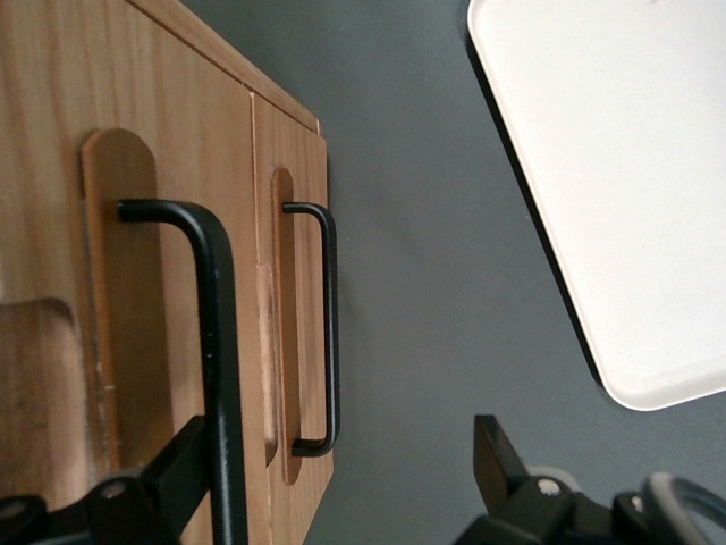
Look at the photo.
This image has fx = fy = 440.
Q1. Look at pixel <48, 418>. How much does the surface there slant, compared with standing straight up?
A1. 12 degrees

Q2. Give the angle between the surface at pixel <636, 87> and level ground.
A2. 1 degree

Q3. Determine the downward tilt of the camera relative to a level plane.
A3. 77 degrees

